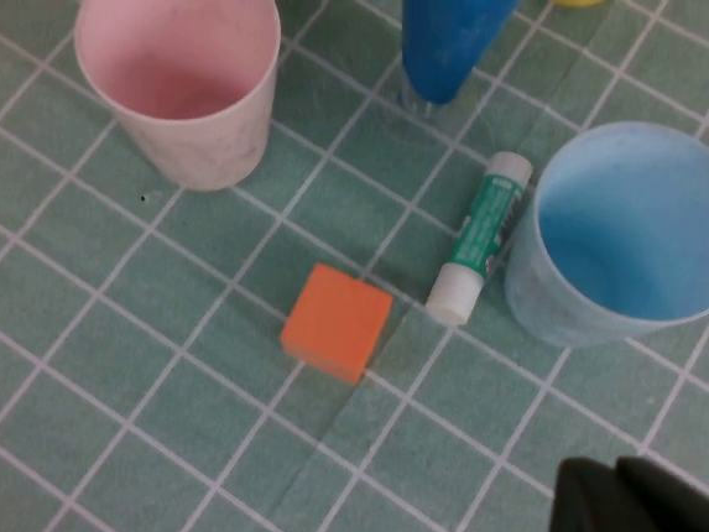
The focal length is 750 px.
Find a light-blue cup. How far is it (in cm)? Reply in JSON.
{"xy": [616, 248], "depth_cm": 36.7}
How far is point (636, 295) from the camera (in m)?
0.36
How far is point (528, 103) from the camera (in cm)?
39.0
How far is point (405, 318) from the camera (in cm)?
36.0
